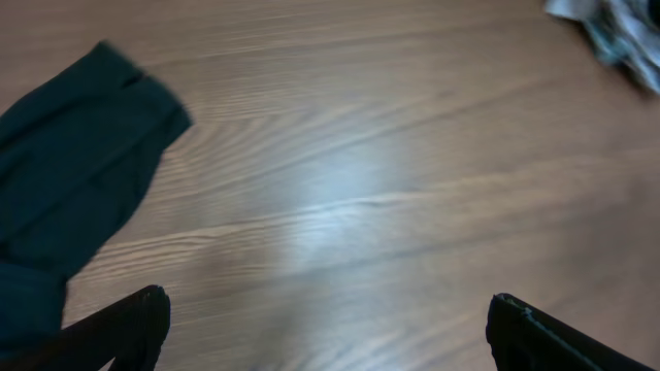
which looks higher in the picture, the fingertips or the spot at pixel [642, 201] The spot at pixel [642, 201].
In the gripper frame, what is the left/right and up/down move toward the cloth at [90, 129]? Left by 0.266 m and down by 0.033 m.
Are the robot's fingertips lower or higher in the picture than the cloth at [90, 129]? Lower.
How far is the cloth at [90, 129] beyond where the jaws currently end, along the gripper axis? 0.286 m.
